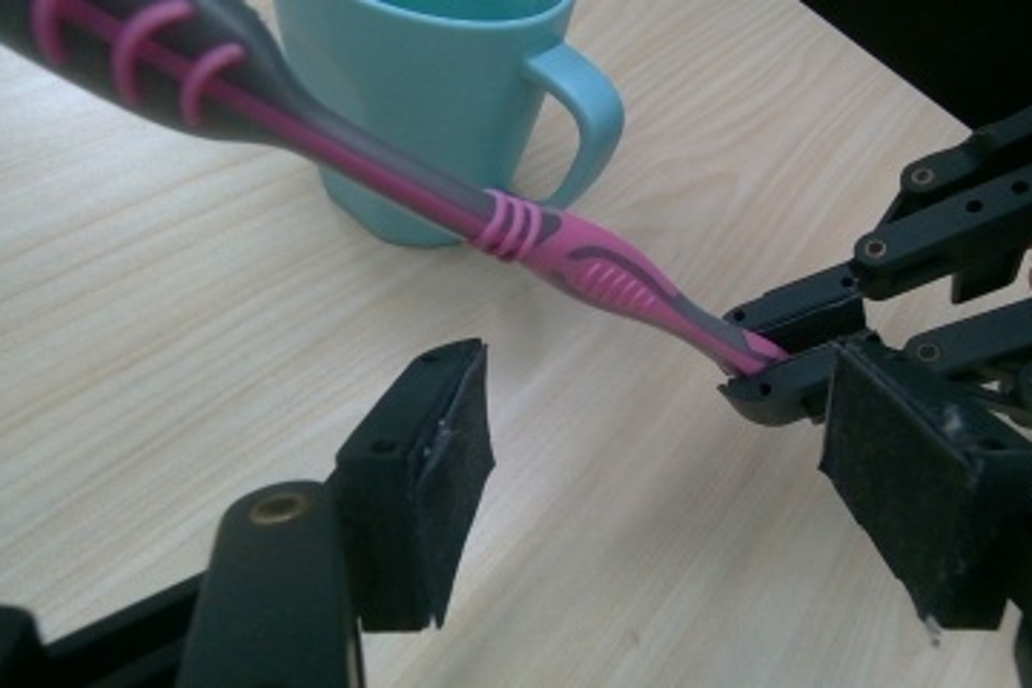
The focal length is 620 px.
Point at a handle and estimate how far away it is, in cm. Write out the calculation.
Pixel: (560, 70)
Opposite edges: (567, 46), (589, 184)
Apparent size = √((589 - 567)² + (184 - 46)²) = 140 px
Physical size ≈ 3.9 cm
Distance from the camera = focal length · physical size / apparent size = 620 · 3.9 / 140 = 17.3 cm
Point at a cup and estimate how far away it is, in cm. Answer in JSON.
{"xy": [437, 70], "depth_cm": 16.0}
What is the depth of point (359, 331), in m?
0.213
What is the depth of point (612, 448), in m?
0.219
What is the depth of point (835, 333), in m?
0.159
